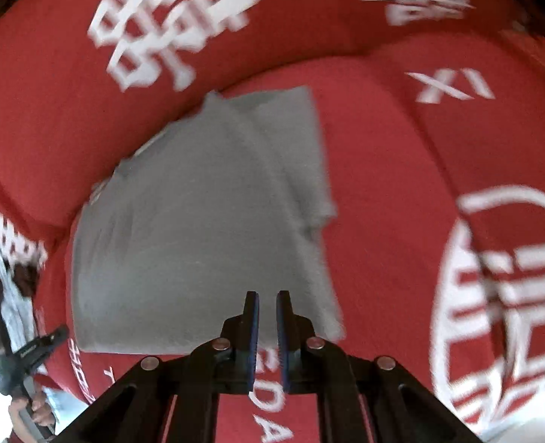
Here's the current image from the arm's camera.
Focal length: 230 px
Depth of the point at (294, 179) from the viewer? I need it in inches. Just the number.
7.3
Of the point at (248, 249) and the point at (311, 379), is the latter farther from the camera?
no
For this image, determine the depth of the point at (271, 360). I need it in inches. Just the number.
6.0
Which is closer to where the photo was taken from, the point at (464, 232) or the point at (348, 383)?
point at (348, 383)
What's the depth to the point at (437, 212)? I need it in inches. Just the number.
5.9
